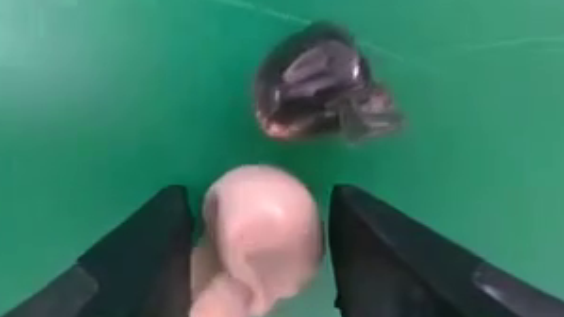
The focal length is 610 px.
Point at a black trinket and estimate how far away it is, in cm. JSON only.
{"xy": [321, 87], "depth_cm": 10.1}
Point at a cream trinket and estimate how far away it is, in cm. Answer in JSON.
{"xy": [259, 244], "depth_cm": 10.0}
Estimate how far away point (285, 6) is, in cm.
11.1
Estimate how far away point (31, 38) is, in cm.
10.8
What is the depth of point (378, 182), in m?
0.116
